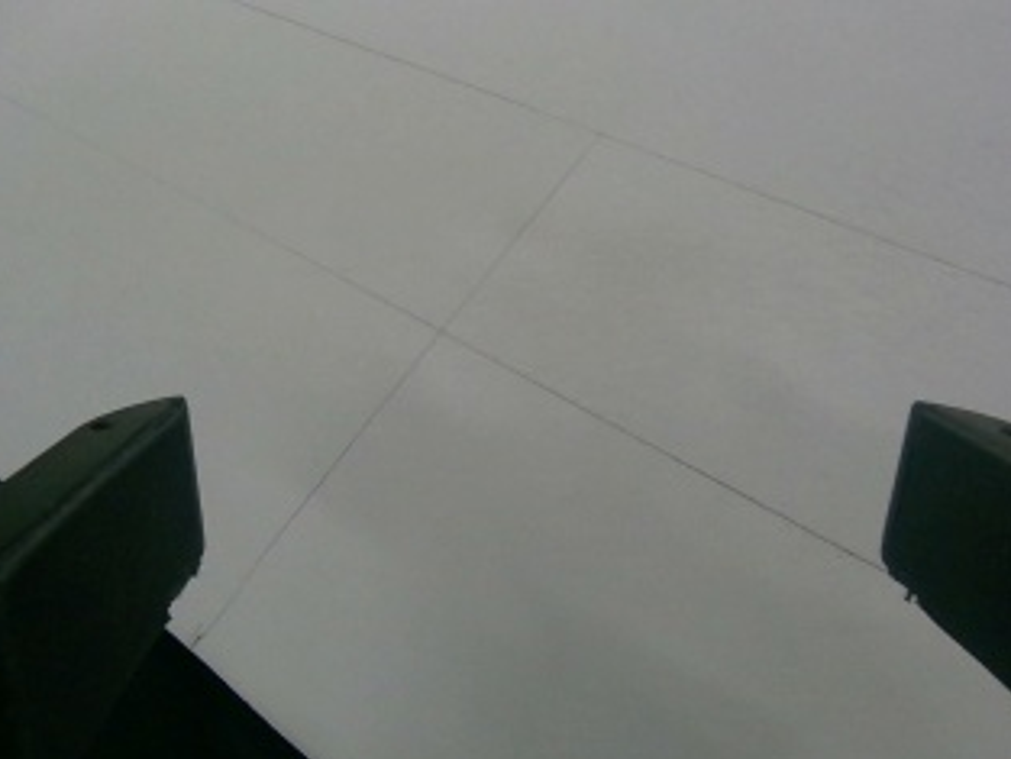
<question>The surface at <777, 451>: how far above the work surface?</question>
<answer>~0 mm.</answer>
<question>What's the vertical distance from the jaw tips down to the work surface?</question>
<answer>~75 mm.</answer>
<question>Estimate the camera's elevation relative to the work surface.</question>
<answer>~177 mm.</answer>
